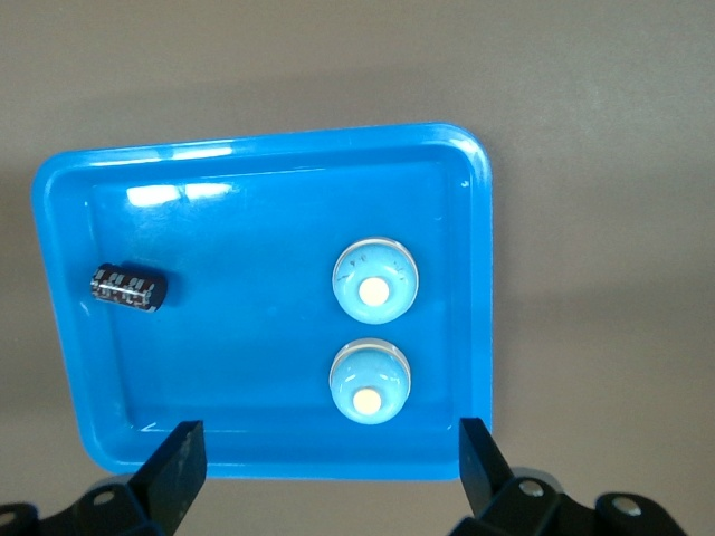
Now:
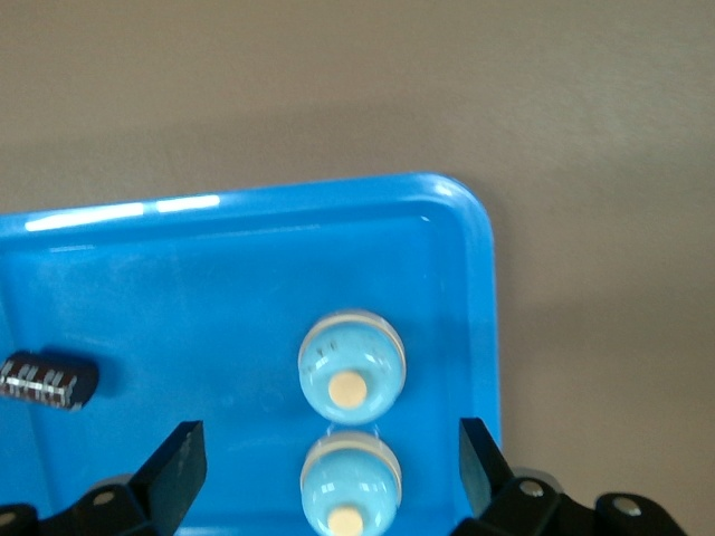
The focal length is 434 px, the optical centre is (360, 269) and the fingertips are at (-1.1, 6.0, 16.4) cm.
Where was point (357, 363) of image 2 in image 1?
[381, 273]
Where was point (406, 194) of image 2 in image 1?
[425, 139]
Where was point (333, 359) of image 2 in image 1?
[363, 269]
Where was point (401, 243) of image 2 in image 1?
[418, 183]
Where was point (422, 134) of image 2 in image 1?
[439, 94]
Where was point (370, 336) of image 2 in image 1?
[392, 253]
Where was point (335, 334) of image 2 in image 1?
[365, 250]
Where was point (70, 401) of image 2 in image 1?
[149, 303]
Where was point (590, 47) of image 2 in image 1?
[576, 28]
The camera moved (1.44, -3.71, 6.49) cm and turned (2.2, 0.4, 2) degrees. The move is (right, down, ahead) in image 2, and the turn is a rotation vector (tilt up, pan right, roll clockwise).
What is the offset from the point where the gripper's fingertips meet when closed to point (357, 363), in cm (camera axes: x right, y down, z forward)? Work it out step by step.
Same point in image 1: (381, 273)
Lens distortion: small
Corrected for the turn = (381, 273) rotated by (-2.2, -0.4, -2) degrees = (378, 289)
Parallax in y = 289 - 363 = -74 px
Pixels from centre = 289 - 269 = 20 px
Depth = (focal length * move down - pixels from centre * move ahead) / parallax = (434 * (-3.71) - 20 * 6.49) / (-74) = (-1610.14 - 129.8) / (-74) = -1739.94 / (-74) = 23.5 cm
Right of the camera = (x - centre x) * depth / focal length = (357 - 360) * 23.5 / 434 = -0.2 cm
Down from the camera = (y - centre y) * depth / focal length = (363 - 269) * 23.5 / 434 = 5.1 cm
From the fingertips = (right, down, depth) - fingertips = (-0.2, 5.1, 23.5) - (-1.1, 6.0, 16.4) = (0.9, -0.9, 7.1) cm
Is that point where the fingertips would close? no
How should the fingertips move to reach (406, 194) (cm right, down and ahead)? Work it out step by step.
Same point in image 1: (425, 139)
Lens distortion: small
Corrected for the turn = (425, 139) rotated by (-2.2, -0.4, -2) degrees = (417, 155)
Parallax in y = 155 - 194 = -39 px
Pixels from centre = 155 - 269 = -114 px
Depth = (focal length * move down - pixels from centre * move ahead) / parallax = (434 * (-3.71) - (-114) * 6.49) / (-39) = (-1610.14 - (-739.86)) / (-39) = -870.28 / (-39) = 22.3 cm
Right of the camera = (x - centre x) * depth / focal length = (406 - 360) * 22.3 / 434 = 2.4 cm
Down from the camera = (y - centre y) * depth / focal length = (194 - 269) * 22.3 / 434 = -3.9 cm
From the fingertips = (right, down, depth) - fingertips = (2.4, -3.9, 22.3) - (-1.1, 6.0, 16.4) = (3.5, -9.9, 5.9) cm
Is that point where the fingertips would close? no
